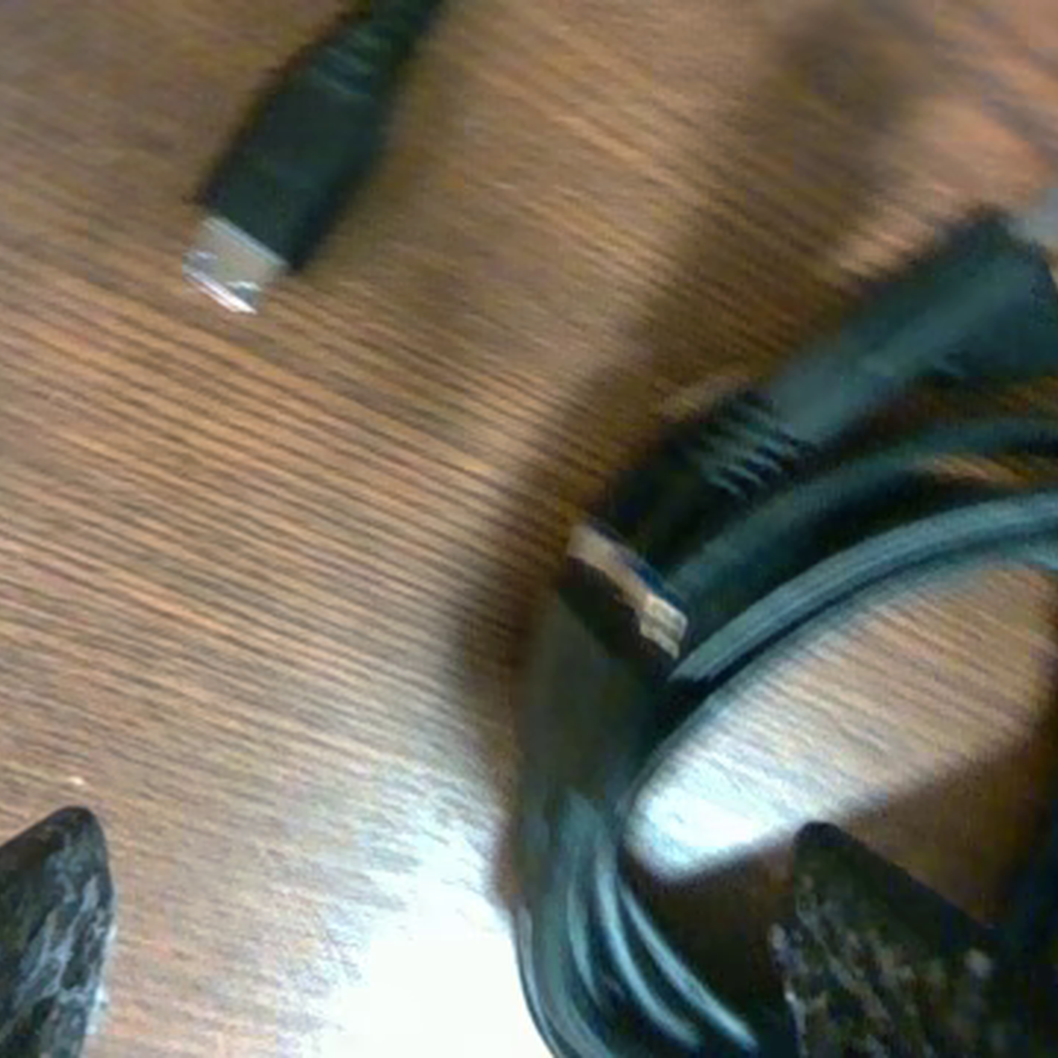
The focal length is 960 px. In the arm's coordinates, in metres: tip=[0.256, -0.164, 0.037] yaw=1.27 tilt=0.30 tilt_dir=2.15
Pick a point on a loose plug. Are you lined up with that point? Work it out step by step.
Loose plug: pixel (295, 180)
Where the gripper would land: (399, 686)
Error right in the picture ≈ -0.013 m
Error up in the picture ≈ 0.069 m
Picture right, in the arm's axes = (cos(yaw), sin(yaw)) = (cos(1.27), sin(1.27)) = (0.296, 0.955)
Picture up, in the arm's axes = (-sin(yaw), cos(yaw)) = (-0.955, 0.296)
Move = error right * picture right + error up * picture up = -0.013 * (0.296, 0.955) + 0.069 * (-0.955, 0.296) = (-0.070, 0.008) m
Target = tip + move = (0.256, -0.164) + (-0.070, 0.008) = (0.186, -0.156) m
Length of the move = sqrt((-0.070)^2 + 0.008^2) = 0.070 m
Lined up (within 0.02 m)? 0.070 >= 0.02, so no
